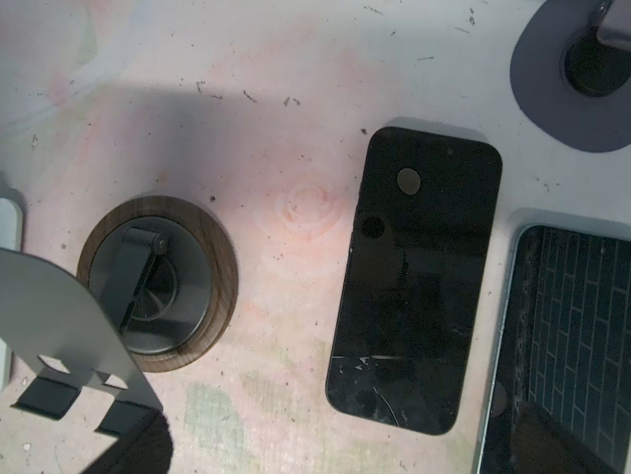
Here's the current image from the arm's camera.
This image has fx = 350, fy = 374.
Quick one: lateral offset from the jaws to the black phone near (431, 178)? right: 52 millimetres
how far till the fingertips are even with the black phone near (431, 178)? 120 millimetres
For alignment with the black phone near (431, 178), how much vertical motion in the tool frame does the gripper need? up: 20 millimetres
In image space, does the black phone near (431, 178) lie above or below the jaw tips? above
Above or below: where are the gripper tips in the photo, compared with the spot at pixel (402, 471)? above
